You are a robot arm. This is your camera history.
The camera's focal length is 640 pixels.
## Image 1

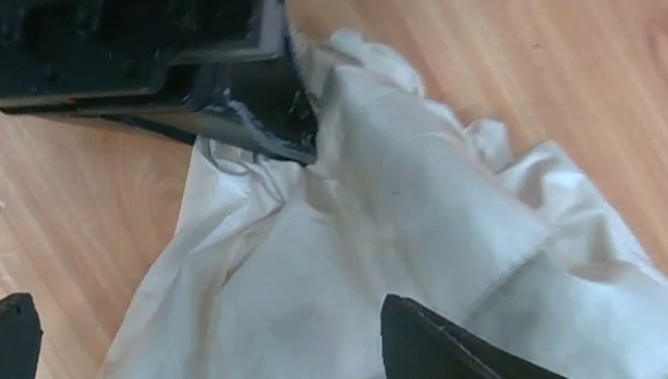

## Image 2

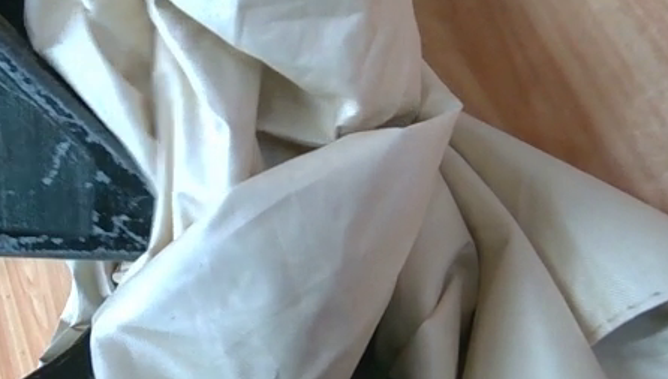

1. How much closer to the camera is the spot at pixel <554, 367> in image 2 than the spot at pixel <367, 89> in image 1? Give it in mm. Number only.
86
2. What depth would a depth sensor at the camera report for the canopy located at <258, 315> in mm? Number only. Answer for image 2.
80
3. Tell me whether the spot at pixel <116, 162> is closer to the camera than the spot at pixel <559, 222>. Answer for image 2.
Yep
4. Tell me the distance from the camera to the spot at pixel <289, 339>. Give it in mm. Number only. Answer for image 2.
81
